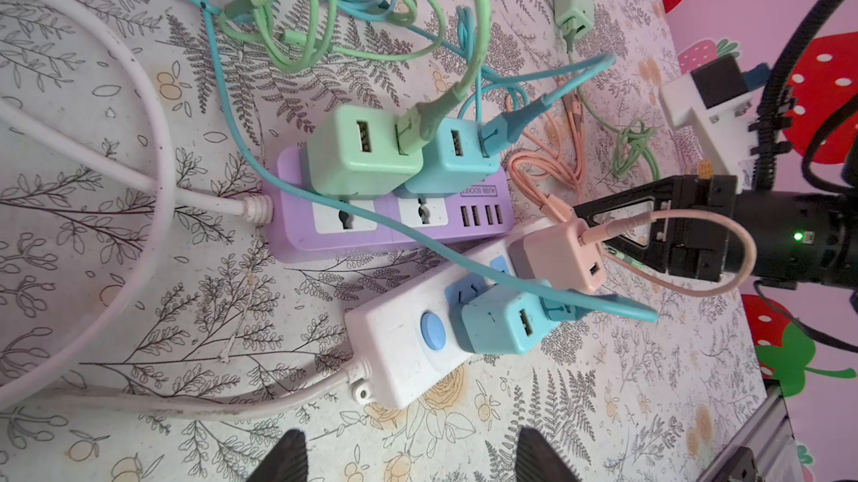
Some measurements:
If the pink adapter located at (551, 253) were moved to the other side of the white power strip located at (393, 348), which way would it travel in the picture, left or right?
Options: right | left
left
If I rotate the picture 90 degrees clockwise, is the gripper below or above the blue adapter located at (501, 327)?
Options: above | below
above
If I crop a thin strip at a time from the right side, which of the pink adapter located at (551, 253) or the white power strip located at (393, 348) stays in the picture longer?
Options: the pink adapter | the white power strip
the white power strip
